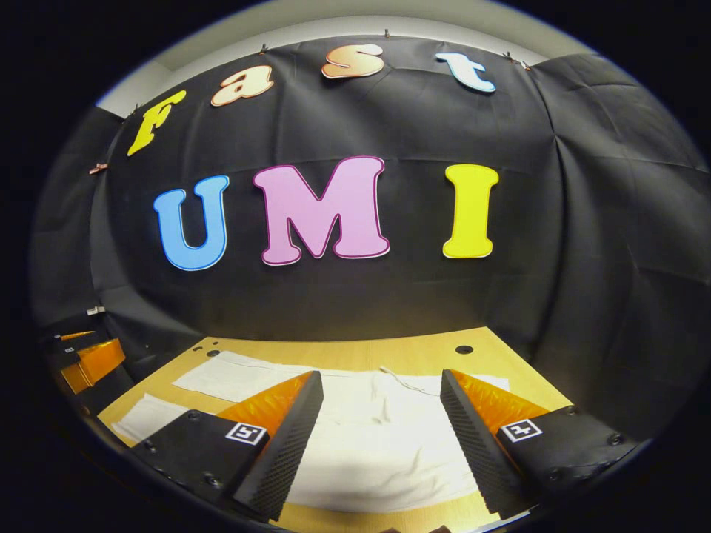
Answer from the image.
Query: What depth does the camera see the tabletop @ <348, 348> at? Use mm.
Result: 730 millimeters
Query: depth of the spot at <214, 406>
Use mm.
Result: 402 millimeters
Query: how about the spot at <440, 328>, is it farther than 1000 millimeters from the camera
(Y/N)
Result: N
